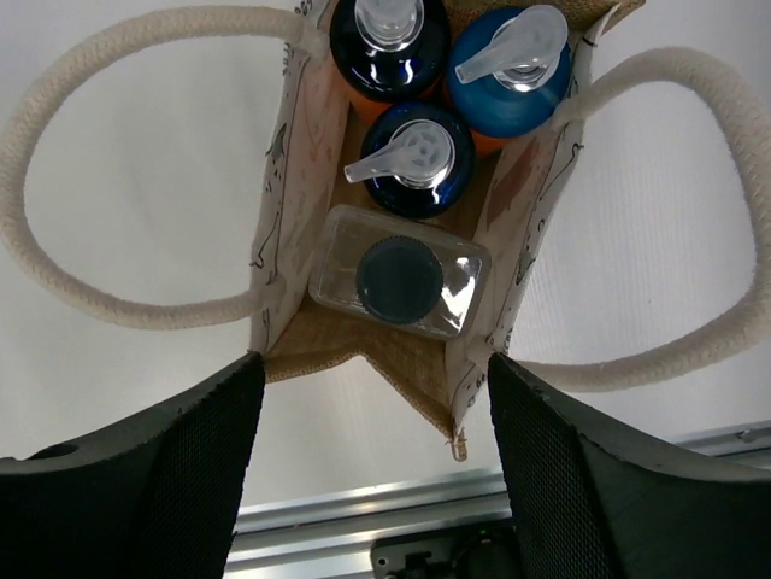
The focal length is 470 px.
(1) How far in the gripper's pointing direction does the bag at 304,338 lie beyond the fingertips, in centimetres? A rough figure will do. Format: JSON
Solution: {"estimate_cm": 7}
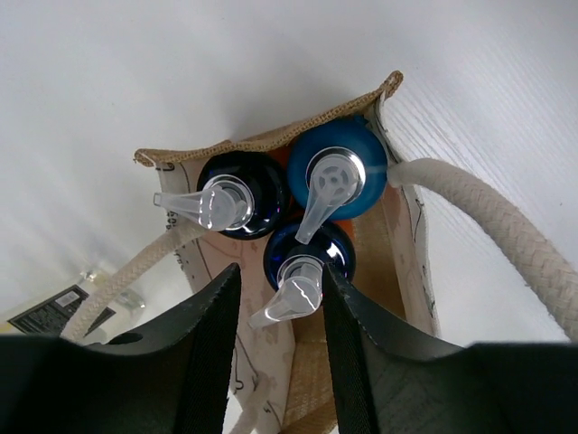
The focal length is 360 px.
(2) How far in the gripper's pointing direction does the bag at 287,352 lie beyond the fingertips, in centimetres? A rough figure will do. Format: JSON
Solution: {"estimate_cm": 3}
